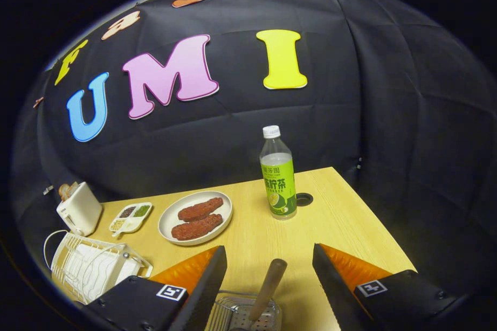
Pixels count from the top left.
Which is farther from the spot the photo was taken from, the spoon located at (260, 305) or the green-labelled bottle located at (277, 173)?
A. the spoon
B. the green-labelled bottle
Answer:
B. the green-labelled bottle
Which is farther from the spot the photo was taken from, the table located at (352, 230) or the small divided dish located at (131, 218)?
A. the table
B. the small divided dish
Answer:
B. the small divided dish
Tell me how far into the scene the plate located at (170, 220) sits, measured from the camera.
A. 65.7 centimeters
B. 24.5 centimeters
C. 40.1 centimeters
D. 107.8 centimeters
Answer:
C. 40.1 centimeters
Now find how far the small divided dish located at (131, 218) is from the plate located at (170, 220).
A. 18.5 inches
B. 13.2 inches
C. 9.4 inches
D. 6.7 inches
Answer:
D. 6.7 inches
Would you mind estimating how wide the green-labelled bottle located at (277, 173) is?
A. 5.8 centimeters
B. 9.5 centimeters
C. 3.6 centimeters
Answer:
A. 5.8 centimeters
